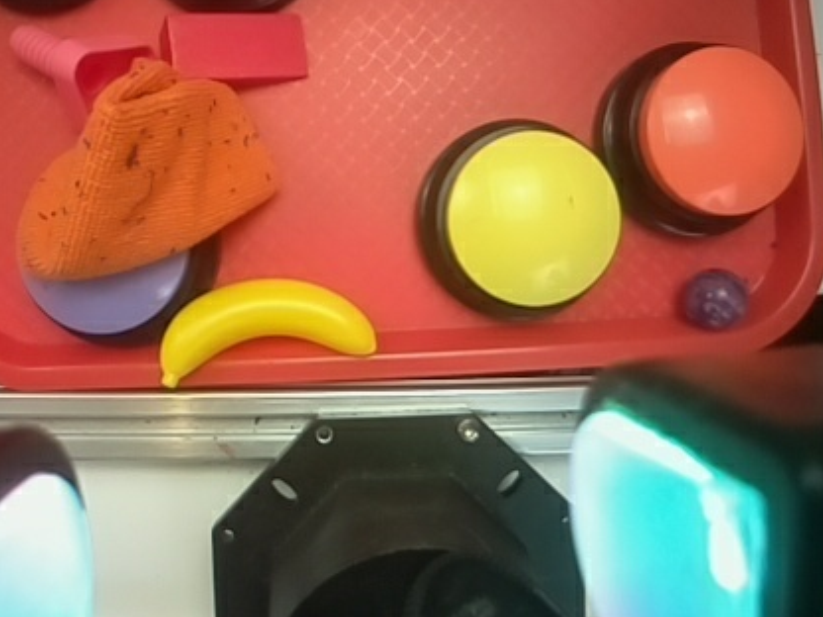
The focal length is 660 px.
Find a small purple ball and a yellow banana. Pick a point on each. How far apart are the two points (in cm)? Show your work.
Small purple ball: at (713, 297), depth ~ 28.0 cm
Yellow banana: at (268, 323), depth ~ 27.4 cm
Gap across the image ~ 19.4 cm
Depth gap = 28.0 - 27.4 = 0.6 cm
Straight-line distance = sqrt(gap across the image**2 + depth gap**2) = sqrt(19.4**2 + 0.6**2) = 19.4 cm
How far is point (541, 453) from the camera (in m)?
0.28
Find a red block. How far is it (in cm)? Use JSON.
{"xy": [234, 48], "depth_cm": 28.4}
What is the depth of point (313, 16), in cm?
29.5
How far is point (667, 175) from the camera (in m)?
0.27
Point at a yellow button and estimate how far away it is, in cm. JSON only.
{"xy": [531, 214], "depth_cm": 26.0}
